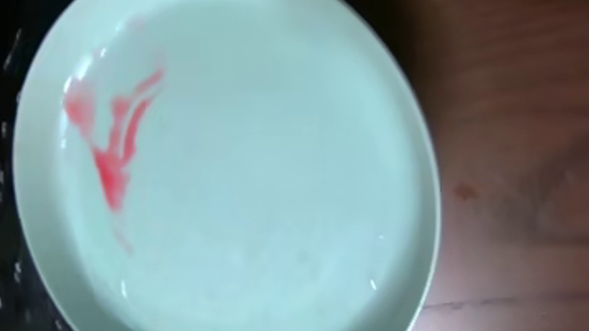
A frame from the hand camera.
1. Nearer to camera: the surface at (280, 106), or the surface at (153, 321)?
The nearer to the camera, of the surface at (280, 106) and the surface at (153, 321), is the surface at (280, 106).
2. what depth is the surface at (520, 197) at
Measure in m.
The camera sees the surface at (520, 197) at a depth of 0.223 m.
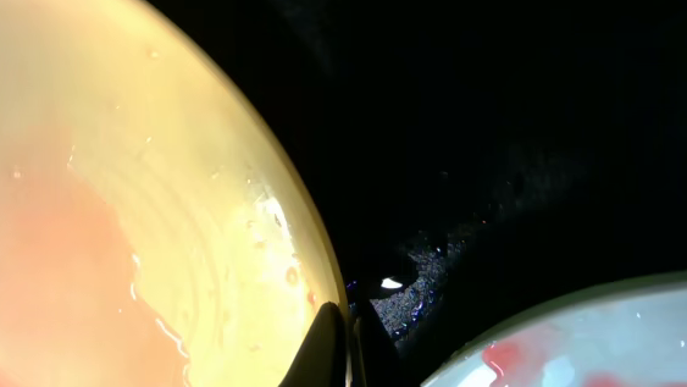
3. Nearer to camera: the surface at (107, 50), or the surface at (287, 380)?
The nearer to the camera, of the surface at (107, 50) and the surface at (287, 380), is the surface at (287, 380).
4. what depth is the surface at (454, 357) at
Measure in m.
The camera sees the surface at (454, 357) at a depth of 0.110 m.
